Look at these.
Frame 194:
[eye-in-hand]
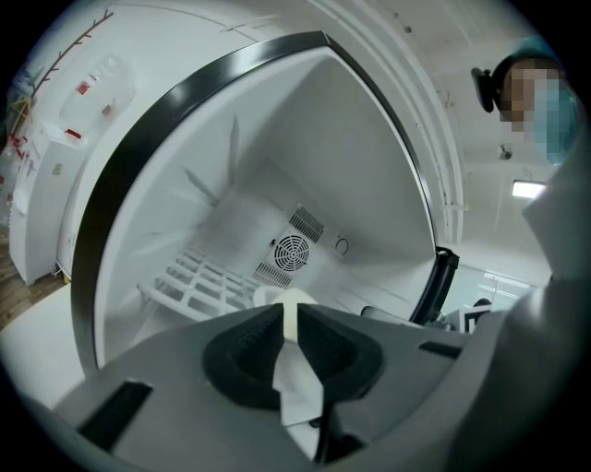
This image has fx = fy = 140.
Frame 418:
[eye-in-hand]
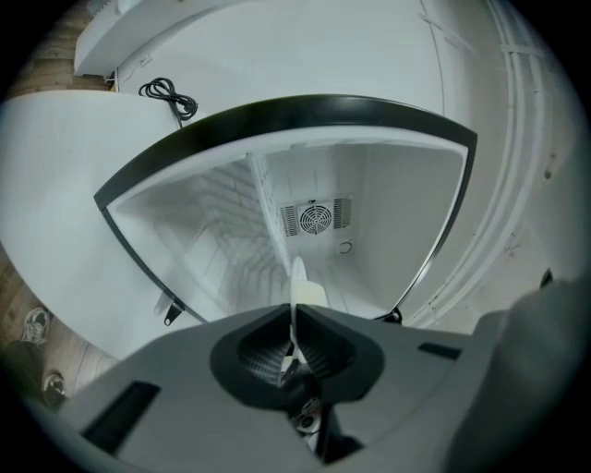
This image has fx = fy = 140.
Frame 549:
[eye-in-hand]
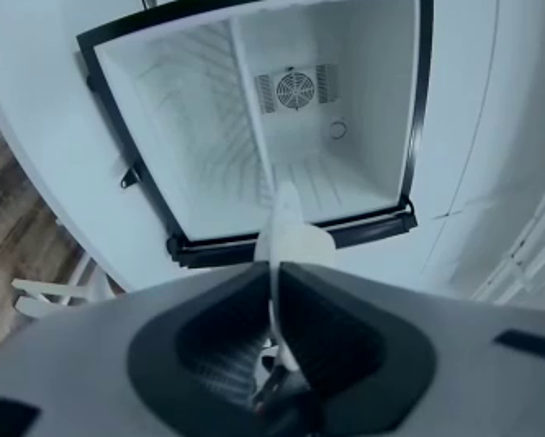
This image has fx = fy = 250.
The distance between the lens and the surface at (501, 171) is 1373 mm.
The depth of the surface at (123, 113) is 282 mm.
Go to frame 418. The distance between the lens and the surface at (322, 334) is 74 mm.
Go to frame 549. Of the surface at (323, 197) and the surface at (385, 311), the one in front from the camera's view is the surface at (385, 311).
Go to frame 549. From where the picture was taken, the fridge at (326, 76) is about 446 mm away.
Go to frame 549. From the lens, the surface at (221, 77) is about 436 mm away.
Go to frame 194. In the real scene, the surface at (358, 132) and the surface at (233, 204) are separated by 220 mm, point to point.
